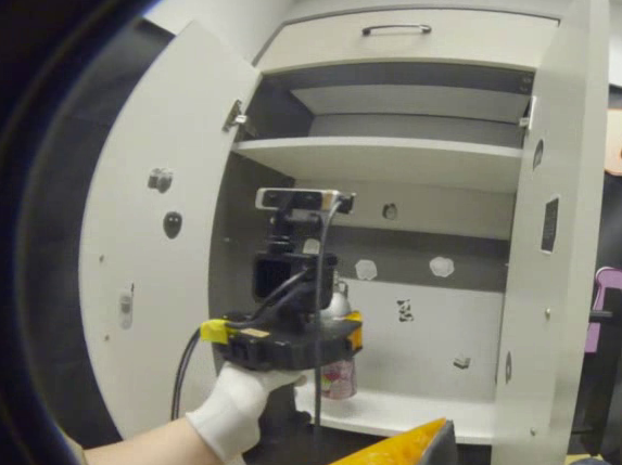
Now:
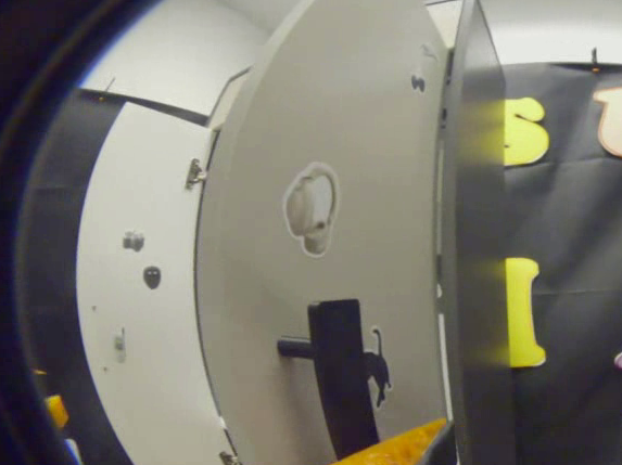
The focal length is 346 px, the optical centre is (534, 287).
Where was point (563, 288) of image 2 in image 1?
hidden
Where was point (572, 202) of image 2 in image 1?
hidden
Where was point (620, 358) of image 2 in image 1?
hidden
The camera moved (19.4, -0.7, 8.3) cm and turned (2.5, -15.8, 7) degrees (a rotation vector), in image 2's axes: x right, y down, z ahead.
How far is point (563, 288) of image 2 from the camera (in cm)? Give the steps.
In image 1: hidden, so can't triangulate
Depth by eye: about 84.5 cm
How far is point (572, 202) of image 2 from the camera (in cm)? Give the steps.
In image 1: hidden, so can't triangulate
Depth by eye: about 83.8 cm
